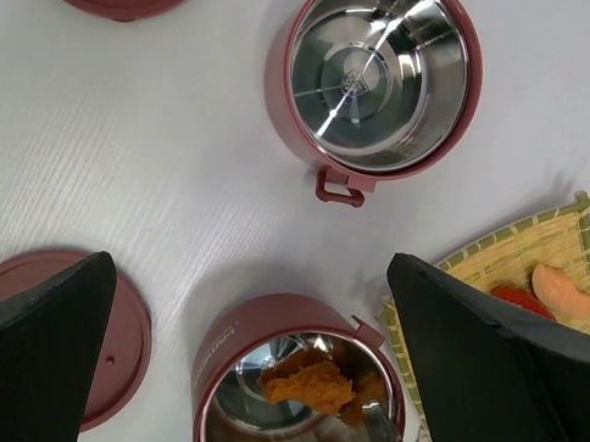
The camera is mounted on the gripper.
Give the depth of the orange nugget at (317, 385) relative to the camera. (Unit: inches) About 15 in.
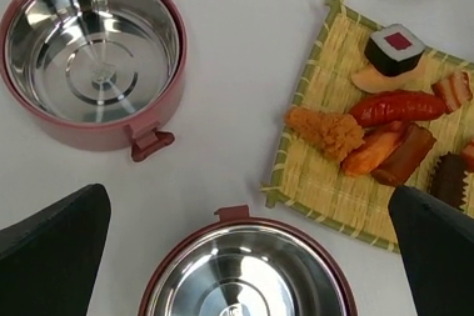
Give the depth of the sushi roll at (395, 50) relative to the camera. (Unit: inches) About 18 in.
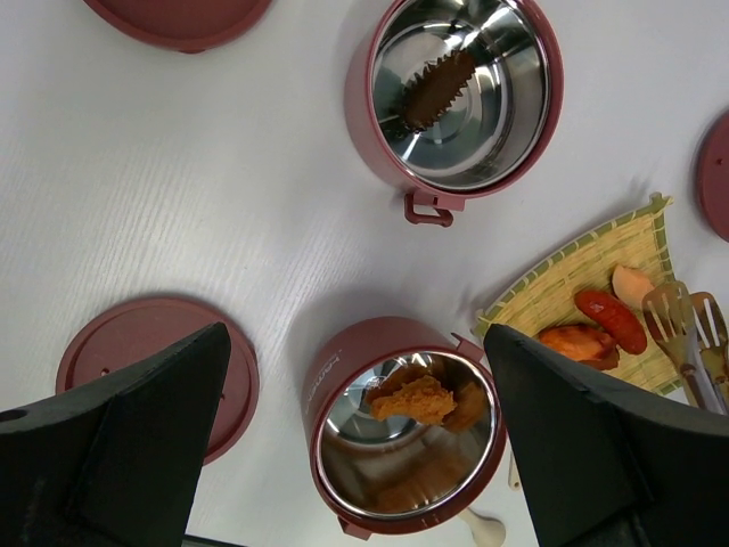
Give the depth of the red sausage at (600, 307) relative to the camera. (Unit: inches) About 16 in.
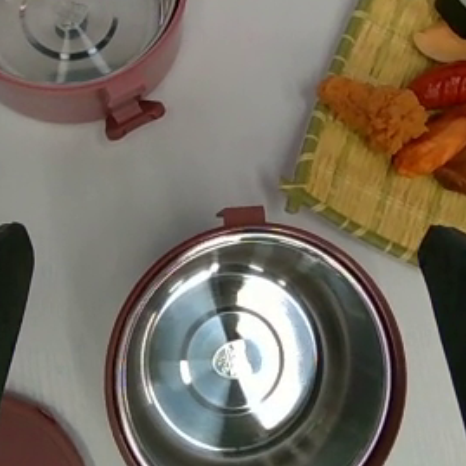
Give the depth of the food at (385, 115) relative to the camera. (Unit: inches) About 16 in.
